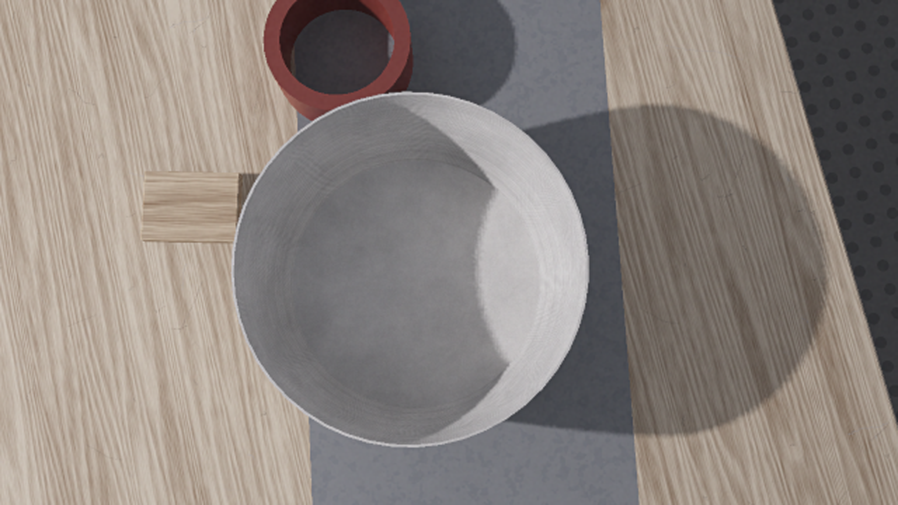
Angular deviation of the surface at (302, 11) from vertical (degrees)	0
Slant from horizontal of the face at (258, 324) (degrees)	80
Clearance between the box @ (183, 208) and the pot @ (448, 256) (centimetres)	3.7
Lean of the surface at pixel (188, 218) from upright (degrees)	90
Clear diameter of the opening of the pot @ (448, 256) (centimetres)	20.7
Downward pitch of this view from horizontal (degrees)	83
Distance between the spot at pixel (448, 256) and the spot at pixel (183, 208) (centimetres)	18.4
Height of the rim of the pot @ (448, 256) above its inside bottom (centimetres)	9.7
